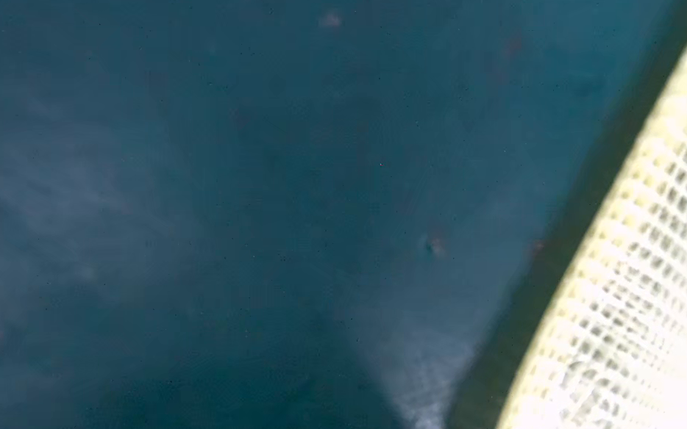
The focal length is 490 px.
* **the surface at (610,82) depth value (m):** 0.08
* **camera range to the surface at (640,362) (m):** 0.08
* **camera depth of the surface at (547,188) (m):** 0.08
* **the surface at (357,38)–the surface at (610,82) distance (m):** 0.04
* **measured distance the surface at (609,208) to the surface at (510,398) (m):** 0.04
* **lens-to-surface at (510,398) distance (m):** 0.08
